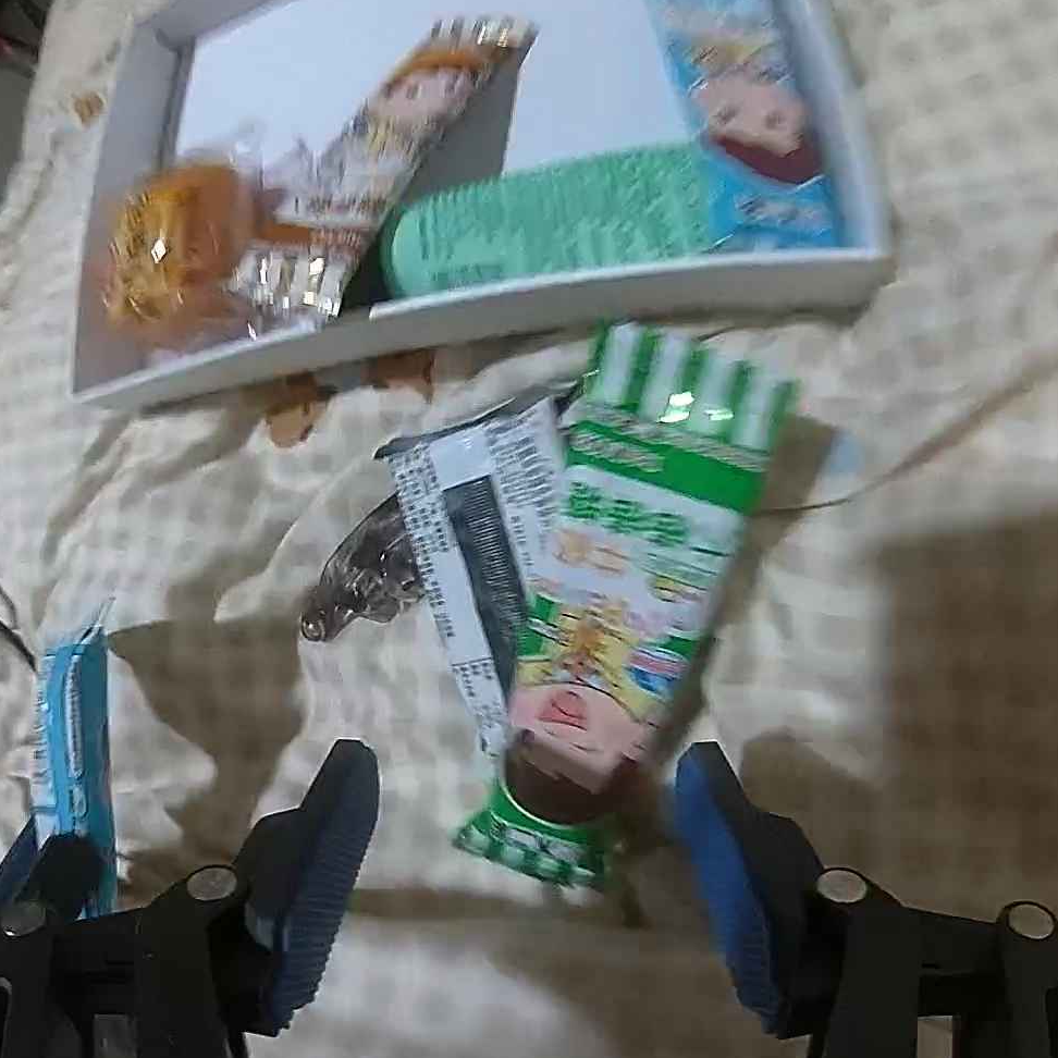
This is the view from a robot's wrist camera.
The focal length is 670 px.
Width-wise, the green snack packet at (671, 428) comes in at 3.8cm.
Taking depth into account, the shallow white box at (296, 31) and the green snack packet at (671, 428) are 24.1cm apart.
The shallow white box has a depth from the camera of 19.5cm.
